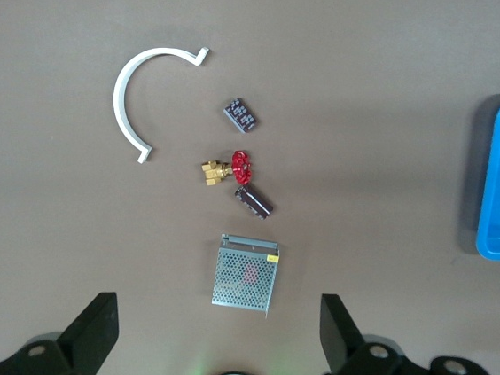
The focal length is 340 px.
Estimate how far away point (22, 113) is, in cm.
54.6
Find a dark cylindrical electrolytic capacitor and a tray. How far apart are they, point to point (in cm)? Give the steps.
Dark cylindrical electrolytic capacitor: pixel (253, 201), depth ≈ 54.7 cm
Tray: pixel (499, 188), depth ≈ 54.5 cm
Offset across the image ≈ 39.4 cm
Depth offset = 54.7 − 54.5 = 0.2 cm
Distance = √(offset across the image² + depth offset²) = √(39.4² + 0.2²) = 39.4 cm
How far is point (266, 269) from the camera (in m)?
0.571
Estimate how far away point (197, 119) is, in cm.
53.7
